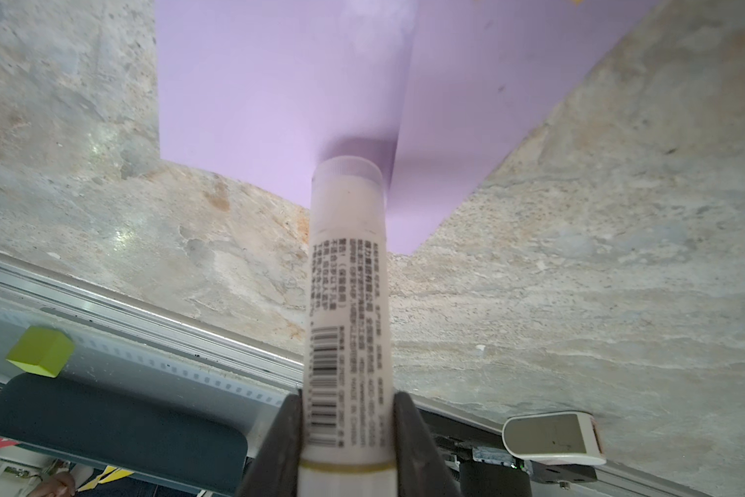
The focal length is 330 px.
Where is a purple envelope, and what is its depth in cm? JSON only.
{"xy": [390, 35], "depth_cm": 8.6}
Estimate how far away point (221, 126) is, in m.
0.12
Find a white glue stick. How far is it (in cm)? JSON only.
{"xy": [348, 453], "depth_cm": 7.5}
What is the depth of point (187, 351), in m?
0.29
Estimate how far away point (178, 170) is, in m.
0.14
